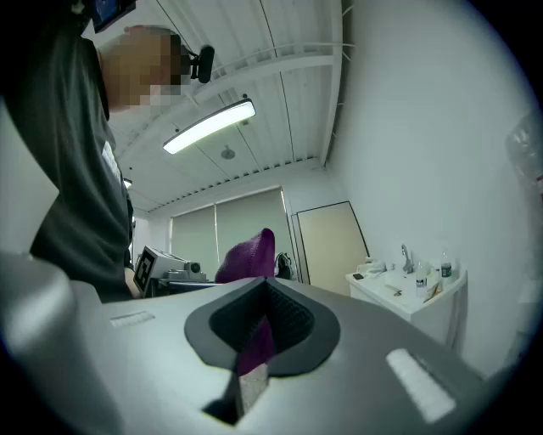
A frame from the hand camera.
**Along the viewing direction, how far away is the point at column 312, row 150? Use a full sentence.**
In this image, the depth of the point at column 312, row 150 is roughly 92.3 inches.

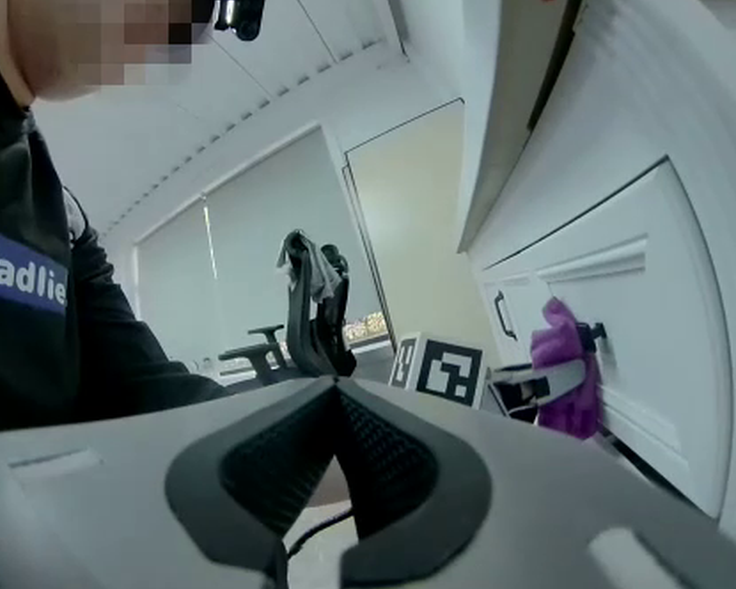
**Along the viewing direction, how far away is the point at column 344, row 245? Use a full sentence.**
In this image, the depth of the point at column 344, row 245 is roughly 92.0 inches.

